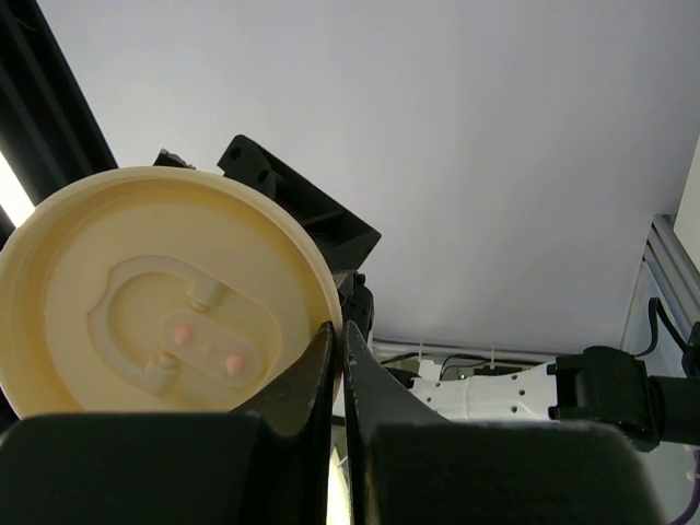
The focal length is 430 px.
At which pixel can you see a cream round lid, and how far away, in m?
[164, 301], 0.157 m

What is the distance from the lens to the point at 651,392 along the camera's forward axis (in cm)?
40.7

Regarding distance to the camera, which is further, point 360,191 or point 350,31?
point 360,191

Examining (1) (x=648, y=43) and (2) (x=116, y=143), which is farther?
(2) (x=116, y=143)

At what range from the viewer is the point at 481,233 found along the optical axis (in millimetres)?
700

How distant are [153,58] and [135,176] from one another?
0.66m

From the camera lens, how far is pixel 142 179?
0.14 meters

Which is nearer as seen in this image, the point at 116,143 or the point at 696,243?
the point at 696,243

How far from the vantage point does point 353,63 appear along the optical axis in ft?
1.97

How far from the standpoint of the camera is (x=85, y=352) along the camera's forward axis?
0.16 metres

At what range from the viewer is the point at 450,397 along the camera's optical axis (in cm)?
51.0

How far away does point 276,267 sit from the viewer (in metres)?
0.15

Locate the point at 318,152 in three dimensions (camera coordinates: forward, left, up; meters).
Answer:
(0.691, 0.050, 0.183)

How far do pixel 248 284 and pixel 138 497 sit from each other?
0.404ft

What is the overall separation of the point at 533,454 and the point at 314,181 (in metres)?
0.71

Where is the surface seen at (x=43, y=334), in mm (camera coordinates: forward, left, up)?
(153, 111, -25)

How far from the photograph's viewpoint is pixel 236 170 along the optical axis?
0.771 feet

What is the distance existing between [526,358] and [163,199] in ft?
2.60
